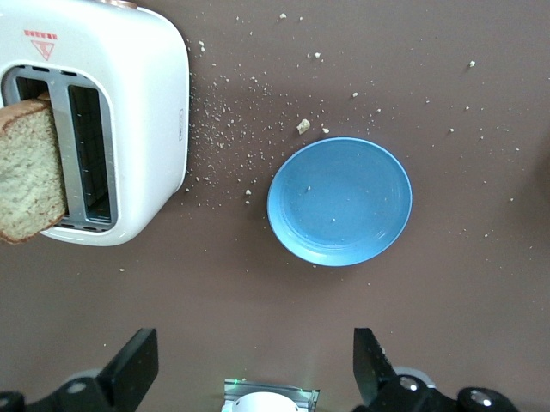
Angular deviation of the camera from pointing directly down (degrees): 27
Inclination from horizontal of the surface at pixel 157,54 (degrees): 88
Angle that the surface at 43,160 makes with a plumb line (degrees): 8
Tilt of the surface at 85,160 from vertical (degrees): 14
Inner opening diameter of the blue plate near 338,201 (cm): 18.6
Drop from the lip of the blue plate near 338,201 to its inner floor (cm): 1.9
